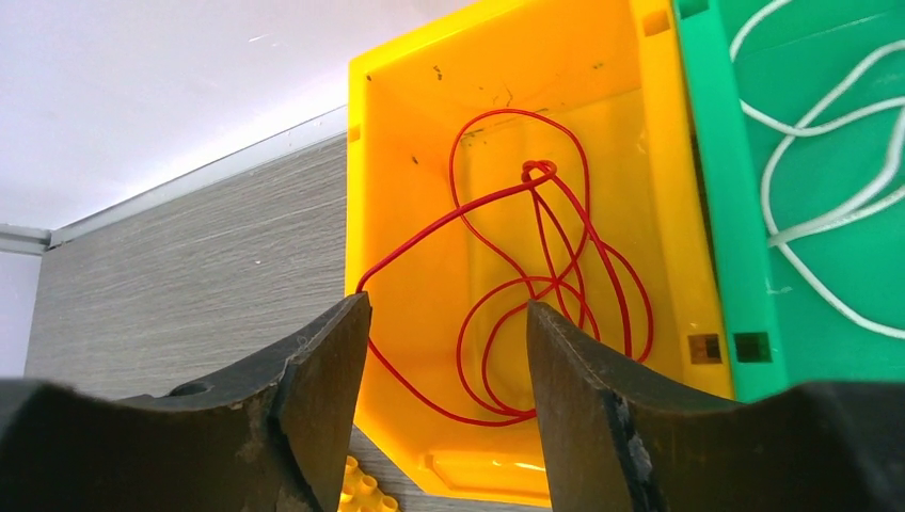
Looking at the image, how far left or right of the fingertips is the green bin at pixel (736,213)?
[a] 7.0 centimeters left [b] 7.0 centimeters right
[b]
